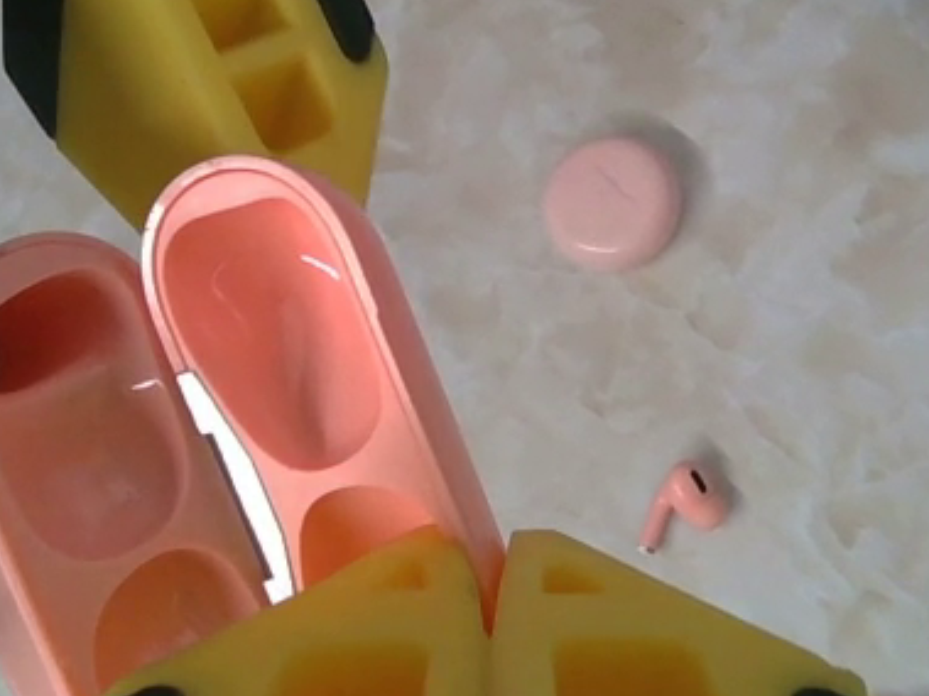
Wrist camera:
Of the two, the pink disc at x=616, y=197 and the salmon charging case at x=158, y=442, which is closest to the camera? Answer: Going with the salmon charging case.
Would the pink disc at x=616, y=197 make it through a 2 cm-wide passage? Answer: no
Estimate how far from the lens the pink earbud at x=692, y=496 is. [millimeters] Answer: The pink earbud at x=692, y=496 sits about 296 mm away.
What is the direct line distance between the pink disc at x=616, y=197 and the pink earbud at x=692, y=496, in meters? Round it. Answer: roughly 0.10 m
